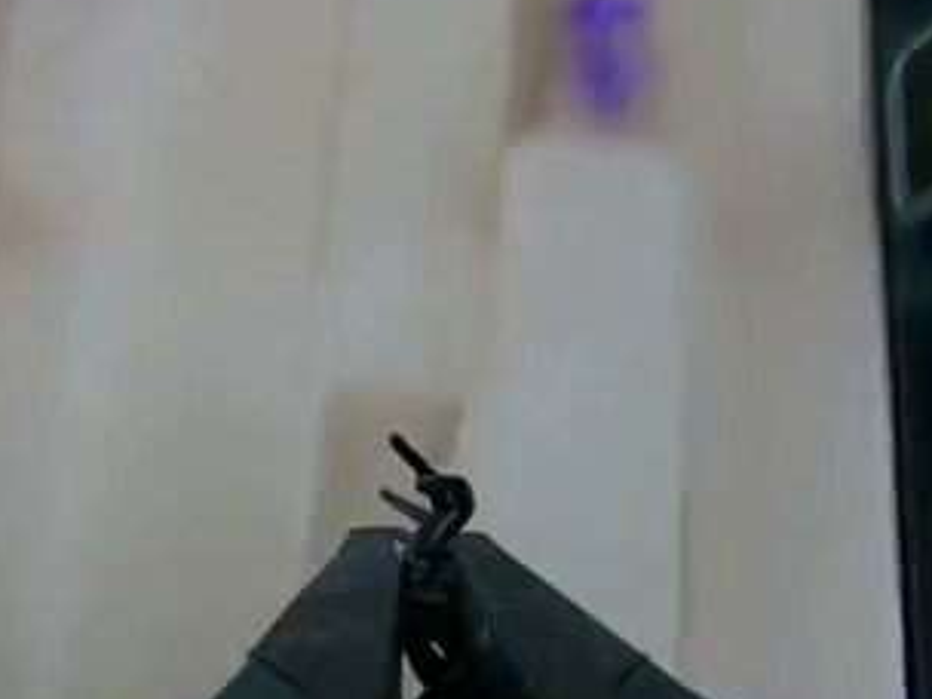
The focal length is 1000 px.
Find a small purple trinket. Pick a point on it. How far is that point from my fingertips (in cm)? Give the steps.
Where the fingertips would meet: pixel (423, 587), depth ~ 11.0 cm
Small purple trinket: pixel (608, 10), depth ~ 26.0 cm
Forward = object depth - fingertip depth = 26.0 - 11.0 = 15.0 cm
Right of the fingertips ~ 6.3 cm
Down from the fingertips ~ -12.5 cm
Total distance = sqrt(forward**2 + right**2 + down**2) = sqrt(15.0**2 + 6.3**2 + (-12.5)**2) = 20.5 cm
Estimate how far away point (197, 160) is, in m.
0.239
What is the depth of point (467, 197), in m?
0.243
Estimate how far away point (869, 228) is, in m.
0.250
